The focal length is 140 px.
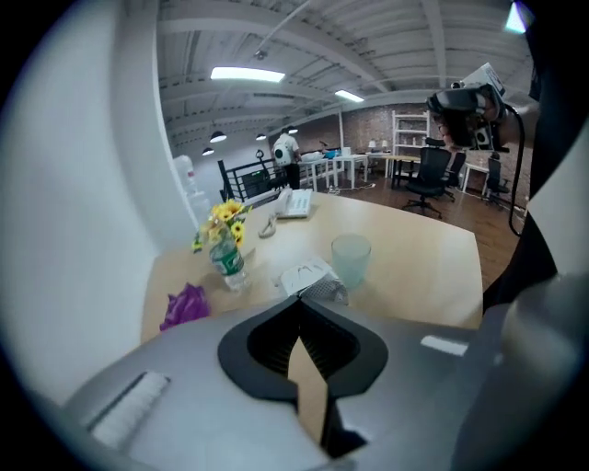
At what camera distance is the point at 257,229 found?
58.9cm

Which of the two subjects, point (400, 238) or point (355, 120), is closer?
point (400, 238)

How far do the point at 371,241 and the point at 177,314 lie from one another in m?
0.561

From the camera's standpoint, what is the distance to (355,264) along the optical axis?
25.2 cm

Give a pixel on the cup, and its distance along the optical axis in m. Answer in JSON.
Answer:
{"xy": [350, 258], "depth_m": 0.248}

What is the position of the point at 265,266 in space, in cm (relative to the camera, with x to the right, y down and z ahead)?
(-8.9, 10.0, 39.5)

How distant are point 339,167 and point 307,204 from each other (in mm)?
4849

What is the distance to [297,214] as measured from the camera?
59.8 cm

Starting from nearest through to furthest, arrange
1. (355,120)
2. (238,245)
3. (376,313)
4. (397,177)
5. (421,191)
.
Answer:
1. (376,313)
2. (238,245)
3. (421,191)
4. (397,177)
5. (355,120)

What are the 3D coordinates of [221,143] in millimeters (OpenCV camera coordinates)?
(-2935, -3510, 4539)

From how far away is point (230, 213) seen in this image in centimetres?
36.3

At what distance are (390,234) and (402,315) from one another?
11.34 inches

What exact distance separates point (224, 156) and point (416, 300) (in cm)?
633.7

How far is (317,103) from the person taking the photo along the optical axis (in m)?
3.885

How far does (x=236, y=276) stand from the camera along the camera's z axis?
0.301 metres

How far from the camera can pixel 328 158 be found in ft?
10.702

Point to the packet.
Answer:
(308, 273)

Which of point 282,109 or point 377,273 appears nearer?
point 377,273

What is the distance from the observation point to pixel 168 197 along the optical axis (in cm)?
69.8
